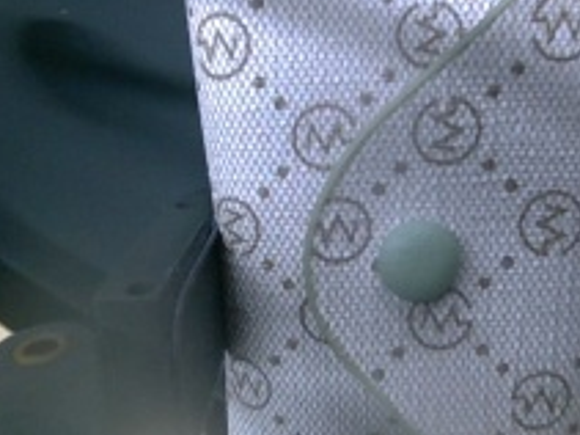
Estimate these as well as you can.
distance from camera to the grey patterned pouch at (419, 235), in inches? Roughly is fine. Around 3 inches.
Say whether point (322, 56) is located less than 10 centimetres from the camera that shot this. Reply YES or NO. YES.
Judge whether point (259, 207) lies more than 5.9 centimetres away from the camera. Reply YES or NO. YES.
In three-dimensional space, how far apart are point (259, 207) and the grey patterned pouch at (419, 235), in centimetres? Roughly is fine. Around 2 centimetres.
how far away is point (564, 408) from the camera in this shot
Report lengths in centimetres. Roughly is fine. Around 8 centimetres.
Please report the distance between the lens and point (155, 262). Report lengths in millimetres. Around 77 millimetres.
